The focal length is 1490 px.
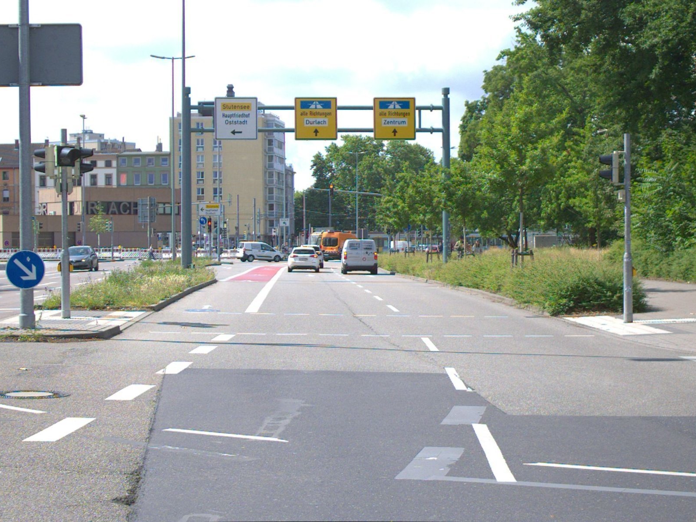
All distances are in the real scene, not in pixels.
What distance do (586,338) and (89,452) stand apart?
14.3m

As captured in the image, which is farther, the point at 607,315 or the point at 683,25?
the point at 683,25

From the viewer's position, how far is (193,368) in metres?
17.3

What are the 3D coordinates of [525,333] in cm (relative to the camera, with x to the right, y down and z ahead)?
(292, 118, 2460)

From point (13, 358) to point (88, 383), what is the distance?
318cm

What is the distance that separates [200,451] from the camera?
34.6 ft

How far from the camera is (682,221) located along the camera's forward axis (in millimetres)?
48161

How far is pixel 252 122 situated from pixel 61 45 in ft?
125

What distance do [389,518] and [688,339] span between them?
50.9ft

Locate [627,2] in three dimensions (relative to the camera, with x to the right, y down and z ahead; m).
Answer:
(9.04, -8.29, 48.30)

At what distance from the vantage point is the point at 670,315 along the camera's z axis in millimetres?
28272

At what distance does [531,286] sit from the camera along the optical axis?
34.5 meters

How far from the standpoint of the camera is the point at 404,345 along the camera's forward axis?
21.5m

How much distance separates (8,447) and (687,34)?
3809 centimetres

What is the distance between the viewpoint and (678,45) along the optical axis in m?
46.0

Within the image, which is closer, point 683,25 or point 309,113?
point 683,25

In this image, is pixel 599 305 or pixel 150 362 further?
pixel 599 305

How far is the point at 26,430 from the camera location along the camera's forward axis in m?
11.5

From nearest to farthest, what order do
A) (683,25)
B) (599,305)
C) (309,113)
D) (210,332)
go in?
(210,332) < (599,305) < (683,25) < (309,113)

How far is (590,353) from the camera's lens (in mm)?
20539

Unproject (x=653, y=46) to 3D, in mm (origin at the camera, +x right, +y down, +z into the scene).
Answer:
(10089, -7042, 49425)

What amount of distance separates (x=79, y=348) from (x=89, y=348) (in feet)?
0.44

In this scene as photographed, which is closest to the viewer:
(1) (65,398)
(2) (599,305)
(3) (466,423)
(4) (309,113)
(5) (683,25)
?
(3) (466,423)
